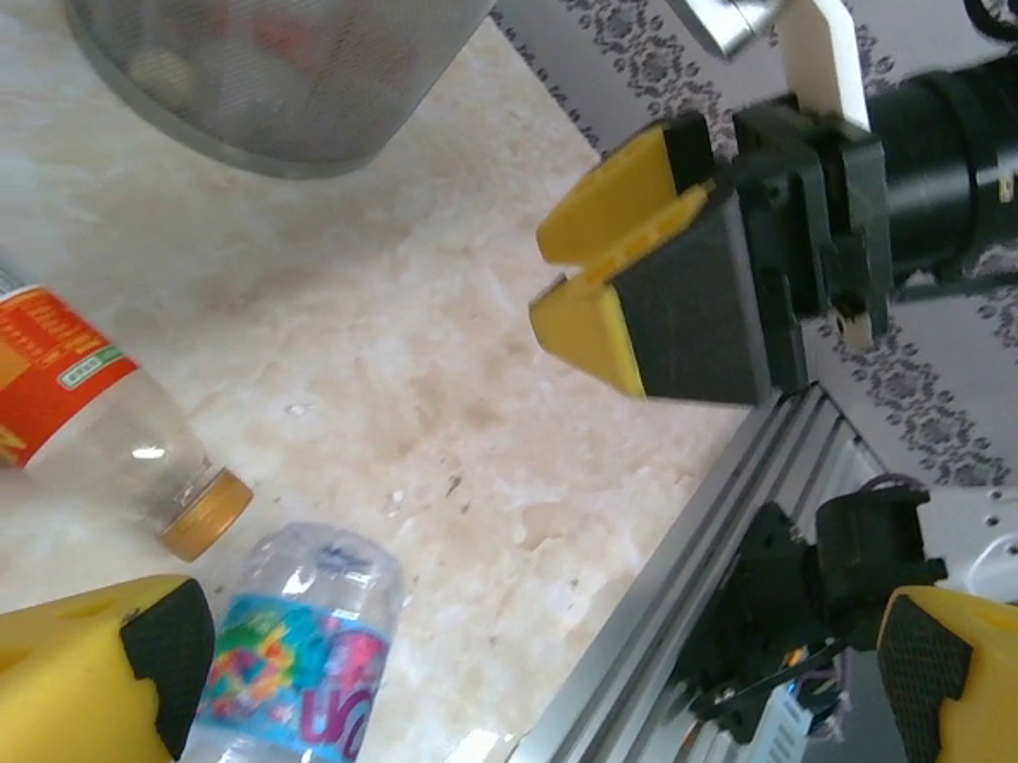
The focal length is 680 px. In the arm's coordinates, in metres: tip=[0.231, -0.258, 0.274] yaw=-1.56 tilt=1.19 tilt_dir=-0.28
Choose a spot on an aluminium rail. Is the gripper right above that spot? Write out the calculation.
Aluminium rail: pixel (689, 603)
Where the gripper would land: (193, 756)
Offset right in the picture ≈ 0.309 m
Offset up in the picture ≈ 0.123 m
Picture right, in the arm's axes = (cos(yaw), sin(yaw)) = (cos(-1.56), sin(-1.56)) = (0.011, -1.000)
Picture up, in the arm's axes = (-sin(yaw), cos(yaw)) = (1.000, 0.011)
Move = offset right · picture right + offset up · picture up = 0.309 · (0.011, -1.000) + 0.123 · (1.000, 0.011) = (0.126, -0.308) m
New position = tip + move = (0.231, -0.258) + (0.126, -0.308) = (0.357, -0.566) m
Length of the move = √(0.126² + (-0.308)²) = 0.333 m
Lined up (within 0.02 m)? 0.333 ≥ 0.02, so no
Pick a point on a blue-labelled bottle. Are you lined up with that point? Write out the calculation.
Blue-labelled bottle: pixel (285, 674)
Where the gripper would land: (193, 756)
Offset right in the picture ≈ 0.021 m
Offset up in the picture ≈ 0.027 m
Picture right, in the arm's axes = (cos(yaw), sin(yaw)) = (cos(-1.56), sin(-1.56)) = (0.011, -1.000)
Picture up, in the arm's axes = (-sin(yaw), cos(yaw)) = (1.000, 0.011)
Move = offset right · picture right + offset up · picture up = 0.021 · (0.011, -1.000) + 0.027 · (1.000, 0.011) = (0.027, -0.021) m
New position = tip + move = (0.231, -0.258) + (0.027, -0.021) = (0.258, -0.279) m
Length of the move = √(0.027² + (-0.021)²) = 0.034 m
Lined up (within 0.02 m)? 0.034 ≥ 0.02, so no
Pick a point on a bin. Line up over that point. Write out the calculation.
Bin: pixel (260, 52)
Where the gripper would land: (193, 756)
Offset right in the picture ≈ -0.070 m, after correcting for the viewing angle (in raw pixels, the point is right of the landing spot)
Offset up in the picture ≈ 0.314 m
Picture right, in the arm's axes = (cos(yaw), sin(yaw)) = (cos(-1.56), sin(-1.56)) = (0.011, -1.000)
Picture up, in the arm's axes = (-sin(yaw), cos(yaw)) = (1.000, 0.011)
Move = offset right · picture right + offset up · picture up = -0.070 · (0.011, -1.000) + 0.314 · (1.000, 0.011) = (0.313, 0.073) m
New position = tip + move = (0.231, -0.258) + (0.313, 0.073) = (0.544, -0.185) m
Length of the move = √(0.313² + 0.073²) = 0.321 m
Lined up before the move (within 0.02 m)? 0.321 ≥ 0.02, so no
